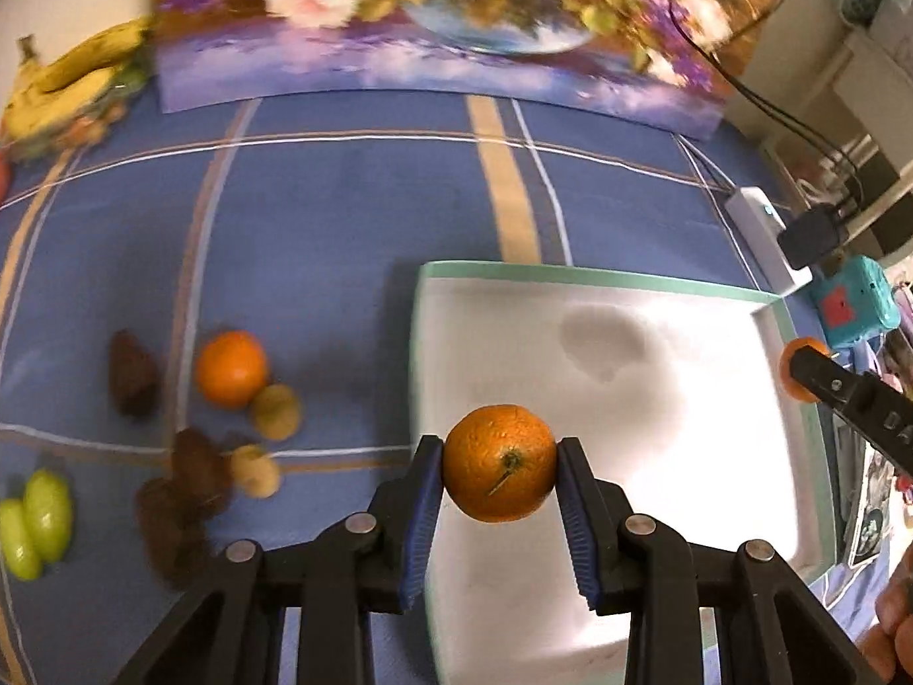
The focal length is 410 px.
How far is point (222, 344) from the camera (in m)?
0.16
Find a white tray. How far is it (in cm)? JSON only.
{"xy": [778, 470], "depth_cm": 24.6}
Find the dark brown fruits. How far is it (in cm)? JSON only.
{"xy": [178, 502], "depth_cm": 13.4}
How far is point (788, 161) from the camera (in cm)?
46.2
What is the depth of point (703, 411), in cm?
24.8
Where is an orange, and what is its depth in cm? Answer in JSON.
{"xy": [500, 462], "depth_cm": 10.0}
